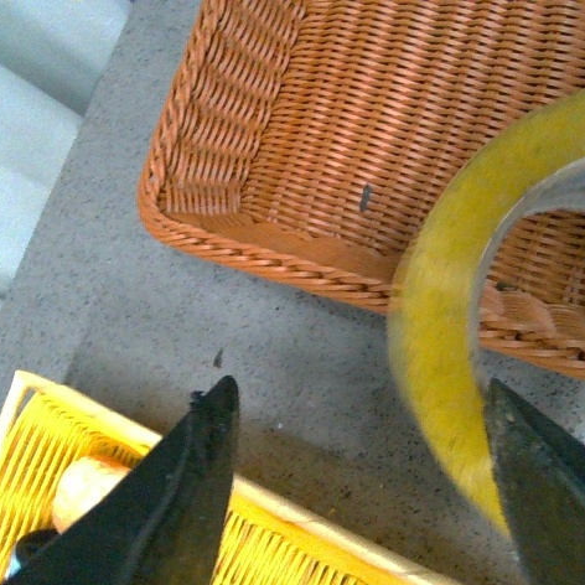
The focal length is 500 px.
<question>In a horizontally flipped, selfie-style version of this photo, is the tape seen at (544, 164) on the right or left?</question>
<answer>Left.</answer>
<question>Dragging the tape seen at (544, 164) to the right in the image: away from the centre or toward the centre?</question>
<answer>Away from the centre.</answer>
